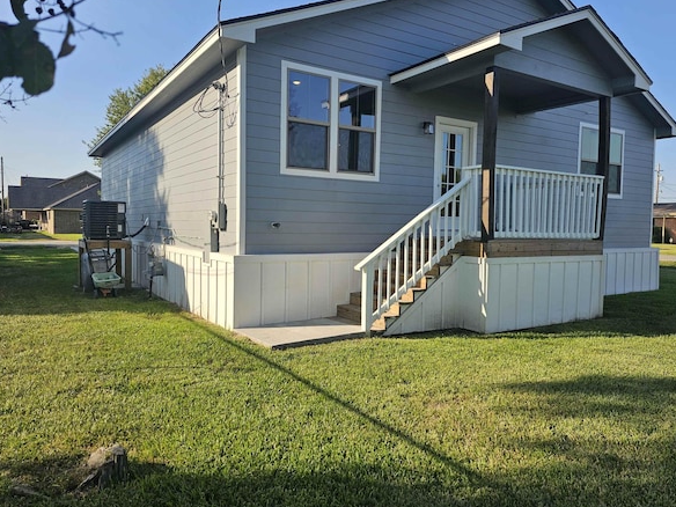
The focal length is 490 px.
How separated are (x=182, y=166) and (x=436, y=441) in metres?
6.66

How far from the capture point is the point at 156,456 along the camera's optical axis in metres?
2.70

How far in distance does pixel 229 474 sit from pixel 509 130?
303 inches

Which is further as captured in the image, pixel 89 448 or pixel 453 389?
pixel 453 389

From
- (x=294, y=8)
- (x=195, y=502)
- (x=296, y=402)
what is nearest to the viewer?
(x=195, y=502)

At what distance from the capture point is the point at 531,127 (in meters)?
8.80

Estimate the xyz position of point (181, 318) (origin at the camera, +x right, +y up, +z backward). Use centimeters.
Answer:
(-215, -89, -662)

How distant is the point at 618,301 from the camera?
9154mm

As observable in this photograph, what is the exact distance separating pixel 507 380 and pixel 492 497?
193 cm

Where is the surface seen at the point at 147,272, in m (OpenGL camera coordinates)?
(-3.73, -0.37, -9.44)

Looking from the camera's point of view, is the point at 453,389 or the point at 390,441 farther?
the point at 453,389

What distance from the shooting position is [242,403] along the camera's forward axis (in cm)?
349

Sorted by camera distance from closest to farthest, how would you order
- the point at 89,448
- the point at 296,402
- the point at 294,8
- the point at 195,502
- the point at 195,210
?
the point at 195,502 → the point at 89,448 → the point at 296,402 → the point at 294,8 → the point at 195,210

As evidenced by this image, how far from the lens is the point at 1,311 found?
21.8ft

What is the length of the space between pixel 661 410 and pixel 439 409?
160 cm

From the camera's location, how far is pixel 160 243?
30.7 ft

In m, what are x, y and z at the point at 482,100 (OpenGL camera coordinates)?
(2.41, 2.57, -8.12)

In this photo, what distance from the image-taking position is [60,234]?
37801mm

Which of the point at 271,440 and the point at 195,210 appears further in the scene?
the point at 195,210

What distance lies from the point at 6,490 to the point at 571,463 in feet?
9.59

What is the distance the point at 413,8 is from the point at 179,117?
419 cm

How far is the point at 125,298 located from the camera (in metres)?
8.30

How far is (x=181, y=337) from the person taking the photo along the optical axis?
5.46 meters
